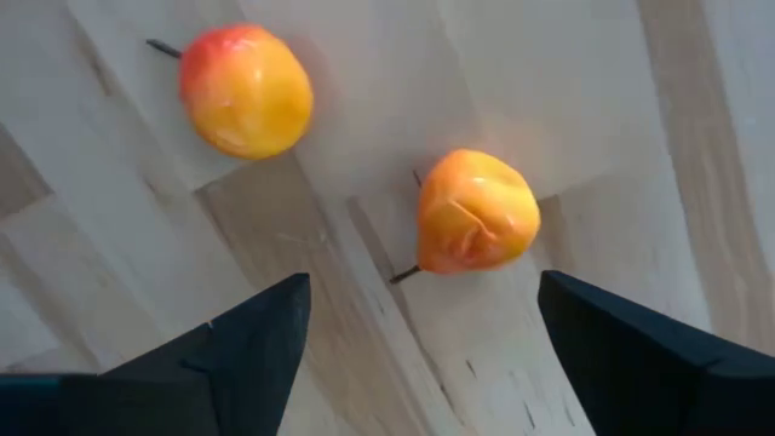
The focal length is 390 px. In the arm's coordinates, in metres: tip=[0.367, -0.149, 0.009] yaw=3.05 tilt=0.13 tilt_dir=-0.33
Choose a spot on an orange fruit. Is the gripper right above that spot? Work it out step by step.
Orange fruit: at (475, 212)
Where the gripper would land: (432, 285)
Gap right in the image: about 0.009 m
Gap up in the image: about 0.026 m
Image right, in the arm's axes = (cos(yaw), sin(yaw)) = (cos(3.05), sin(3.05)) = (-0.996, 0.091)
Image up, in the arm's axes = (-sin(yaw), cos(yaw)) = (-0.091, -0.996)
Move = gap right * image right + gap up * image up = 0.009 * (-0.996, 0.091) + 0.026 * (-0.091, -0.996) = (-0.011, -0.025) m
New position = tip + move = (0.367, -0.149) + (-0.011, -0.025) = (0.356, -0.174) m
Distance to move = sqrt((-0.011)^2 + (-0.025)^2) = 0.027 m
Lined up (within 0.02 m)? 0.027 >= 0.02, so no
